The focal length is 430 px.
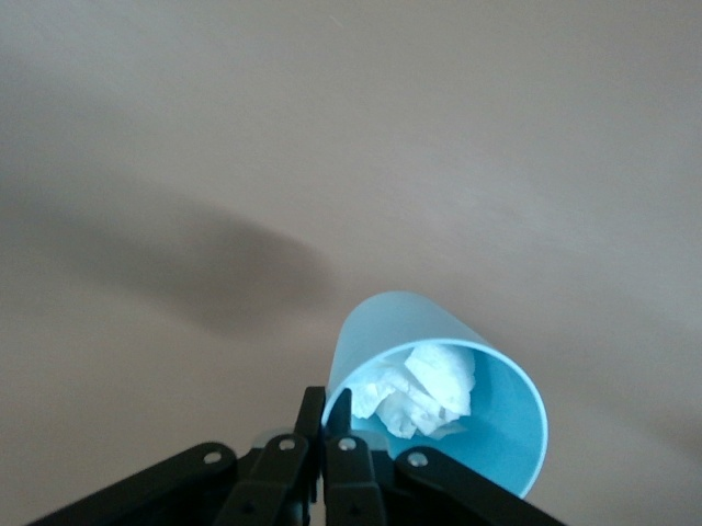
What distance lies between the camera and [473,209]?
318 millimetres

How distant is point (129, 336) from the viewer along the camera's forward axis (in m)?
0.296

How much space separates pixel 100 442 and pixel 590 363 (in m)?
0.402

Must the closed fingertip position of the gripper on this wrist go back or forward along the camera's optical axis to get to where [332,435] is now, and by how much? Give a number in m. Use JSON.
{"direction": "back", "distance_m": 0.035}

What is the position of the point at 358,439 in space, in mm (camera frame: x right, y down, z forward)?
(1, 49, 121)

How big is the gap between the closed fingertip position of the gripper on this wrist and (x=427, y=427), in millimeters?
44

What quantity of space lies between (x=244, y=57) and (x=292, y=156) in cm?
6.7

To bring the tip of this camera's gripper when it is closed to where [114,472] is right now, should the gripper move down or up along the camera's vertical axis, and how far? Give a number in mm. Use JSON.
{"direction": "down", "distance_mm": 93}

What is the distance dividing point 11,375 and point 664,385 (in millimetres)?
535

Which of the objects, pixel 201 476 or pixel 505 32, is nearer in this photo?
pixel 201 476

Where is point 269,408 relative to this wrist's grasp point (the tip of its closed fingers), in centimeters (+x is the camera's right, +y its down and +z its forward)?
(-5.6, 4.7, 16.4)

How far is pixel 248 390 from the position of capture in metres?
0.321

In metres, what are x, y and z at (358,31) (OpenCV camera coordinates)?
(0.002, -0.154, 0.275)

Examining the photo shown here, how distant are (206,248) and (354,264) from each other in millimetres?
104

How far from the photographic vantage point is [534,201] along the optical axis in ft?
1.067

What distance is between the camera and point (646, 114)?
324mm

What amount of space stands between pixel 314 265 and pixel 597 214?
0.750 ft

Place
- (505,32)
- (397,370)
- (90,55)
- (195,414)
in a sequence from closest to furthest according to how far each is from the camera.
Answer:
(397,370) → (90,55) → (505,32) → (195,414)

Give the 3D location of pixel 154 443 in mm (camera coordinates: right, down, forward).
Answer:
(-151, 132, 318)

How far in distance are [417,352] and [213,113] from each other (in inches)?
7.91

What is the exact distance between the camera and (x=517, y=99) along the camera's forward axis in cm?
30.4

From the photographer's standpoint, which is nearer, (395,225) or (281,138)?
(281,138)

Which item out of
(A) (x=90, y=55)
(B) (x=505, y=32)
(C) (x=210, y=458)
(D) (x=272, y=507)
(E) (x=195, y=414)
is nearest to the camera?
(D) (x=272, y=507)

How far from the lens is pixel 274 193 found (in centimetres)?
29.1

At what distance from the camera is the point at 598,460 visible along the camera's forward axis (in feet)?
1.314

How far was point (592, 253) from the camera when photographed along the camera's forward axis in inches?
13.59

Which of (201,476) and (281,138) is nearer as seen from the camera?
(201,476)
